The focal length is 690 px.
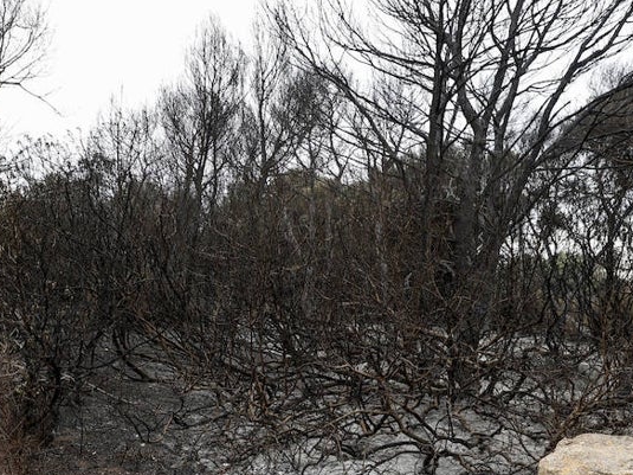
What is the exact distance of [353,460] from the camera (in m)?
6.39

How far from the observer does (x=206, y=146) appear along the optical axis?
15967 mm

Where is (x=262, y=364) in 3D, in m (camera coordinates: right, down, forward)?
(-0.53, 1.23, 6.57)

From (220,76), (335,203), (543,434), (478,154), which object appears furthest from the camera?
(220,76)

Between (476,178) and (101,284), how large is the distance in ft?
16.7

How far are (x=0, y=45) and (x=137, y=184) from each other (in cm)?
732

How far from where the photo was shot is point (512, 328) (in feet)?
20.6

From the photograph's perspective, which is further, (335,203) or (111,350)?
(335,203)

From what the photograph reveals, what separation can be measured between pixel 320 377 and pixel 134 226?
3362mm

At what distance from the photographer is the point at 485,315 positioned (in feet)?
23.3

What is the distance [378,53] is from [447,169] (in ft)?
6.37

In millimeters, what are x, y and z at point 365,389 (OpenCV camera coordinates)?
(432, 1404, 6365)

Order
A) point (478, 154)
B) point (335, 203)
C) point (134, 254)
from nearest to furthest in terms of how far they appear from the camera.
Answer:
point (134, 254) < point (478, 154) < point (335, 203)

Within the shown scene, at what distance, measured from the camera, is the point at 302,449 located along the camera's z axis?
605 cm

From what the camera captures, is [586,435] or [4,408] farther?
[4,408]

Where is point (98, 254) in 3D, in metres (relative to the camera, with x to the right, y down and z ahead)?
(-2.47, 0.19, 7.63)

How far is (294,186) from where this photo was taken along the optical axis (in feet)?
47.6

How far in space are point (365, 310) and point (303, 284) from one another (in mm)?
1632

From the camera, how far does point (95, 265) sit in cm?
769

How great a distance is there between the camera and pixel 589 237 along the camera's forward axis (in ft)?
22.7

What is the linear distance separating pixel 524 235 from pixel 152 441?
4.45 meters

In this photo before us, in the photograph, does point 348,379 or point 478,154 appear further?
point 478,154

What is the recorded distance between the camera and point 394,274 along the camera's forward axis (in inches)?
278
